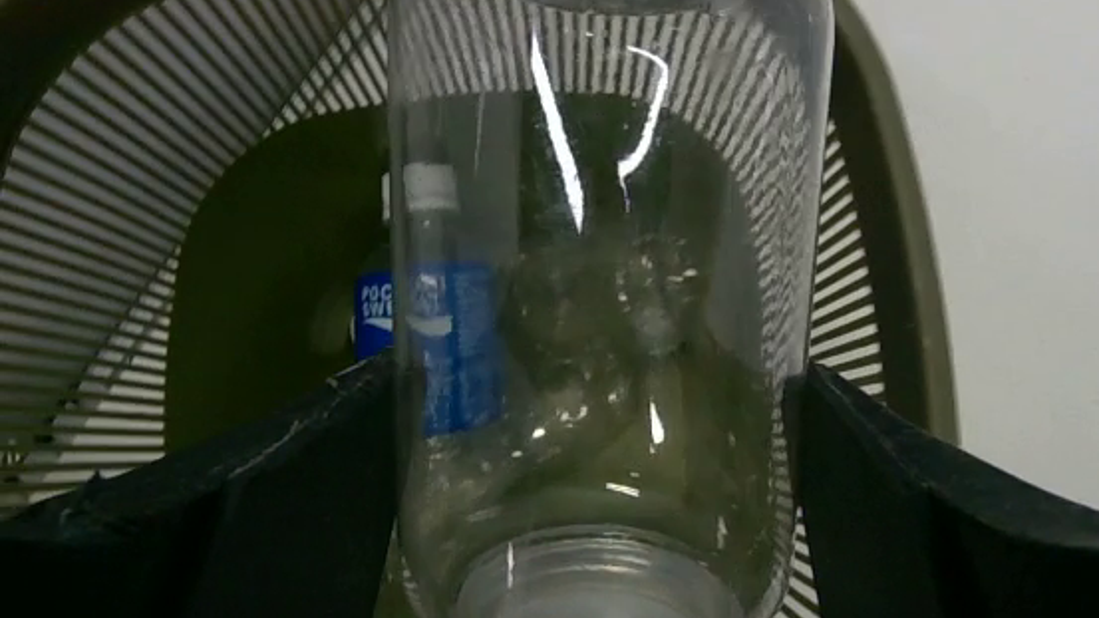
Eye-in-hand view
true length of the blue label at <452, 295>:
0.03 m
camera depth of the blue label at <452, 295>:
0.16 m
